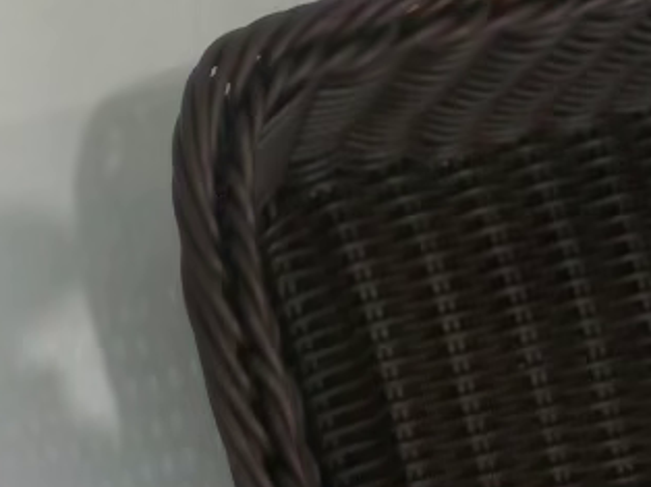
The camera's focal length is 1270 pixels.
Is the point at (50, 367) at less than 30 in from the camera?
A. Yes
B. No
A
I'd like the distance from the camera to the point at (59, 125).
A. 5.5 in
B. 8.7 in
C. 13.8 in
C
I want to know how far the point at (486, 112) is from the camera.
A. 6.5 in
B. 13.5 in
B
